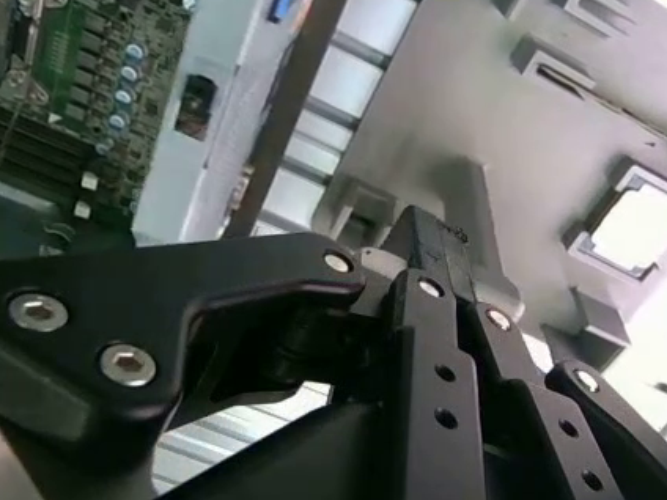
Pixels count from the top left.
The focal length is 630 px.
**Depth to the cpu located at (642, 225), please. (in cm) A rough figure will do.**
35

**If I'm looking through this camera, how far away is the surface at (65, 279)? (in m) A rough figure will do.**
0.08

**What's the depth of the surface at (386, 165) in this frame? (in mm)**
369

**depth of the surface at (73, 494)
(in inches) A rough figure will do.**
3

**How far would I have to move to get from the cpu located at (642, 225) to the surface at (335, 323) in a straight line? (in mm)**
301

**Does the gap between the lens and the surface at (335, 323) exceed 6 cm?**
yes

